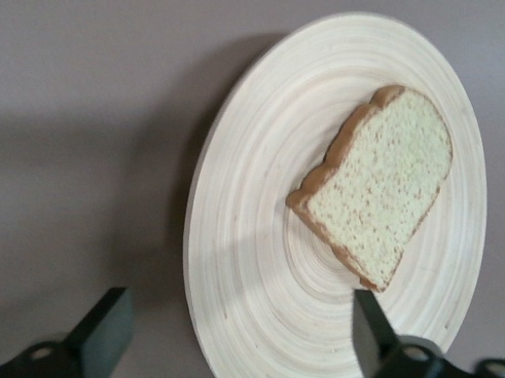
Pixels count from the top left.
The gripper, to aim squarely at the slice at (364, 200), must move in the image up.
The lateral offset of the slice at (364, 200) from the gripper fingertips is 83 mm to the right.
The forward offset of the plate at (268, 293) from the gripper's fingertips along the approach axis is 99 mm.
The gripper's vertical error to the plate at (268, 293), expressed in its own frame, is 32 mm down.
